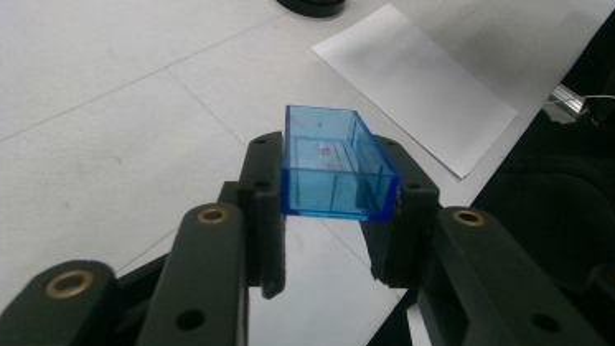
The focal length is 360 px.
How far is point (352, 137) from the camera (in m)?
0.124
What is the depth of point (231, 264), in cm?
6.6
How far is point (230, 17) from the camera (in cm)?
26.5
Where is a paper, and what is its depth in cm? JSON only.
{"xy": [383, 53], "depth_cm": 29.0}
